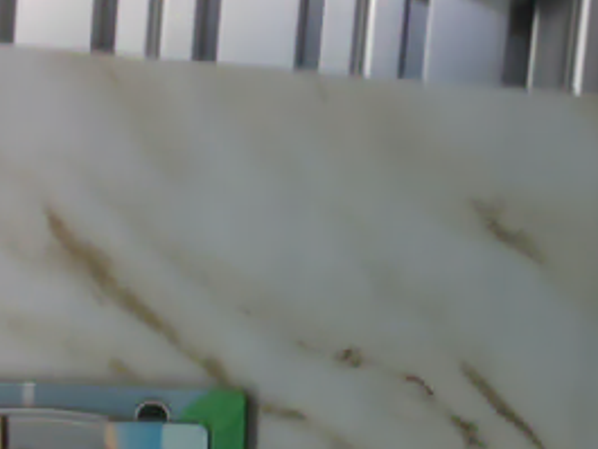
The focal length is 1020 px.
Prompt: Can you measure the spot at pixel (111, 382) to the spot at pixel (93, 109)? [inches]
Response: 4.2

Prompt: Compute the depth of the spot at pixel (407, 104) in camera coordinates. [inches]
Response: 15.3

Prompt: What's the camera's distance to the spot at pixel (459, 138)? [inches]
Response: 15.2

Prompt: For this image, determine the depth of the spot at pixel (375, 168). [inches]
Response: 15.3

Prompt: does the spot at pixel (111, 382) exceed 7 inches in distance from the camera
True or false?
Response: True

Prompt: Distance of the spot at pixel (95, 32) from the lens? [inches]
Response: 16.0

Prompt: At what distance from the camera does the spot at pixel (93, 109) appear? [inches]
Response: 15.8

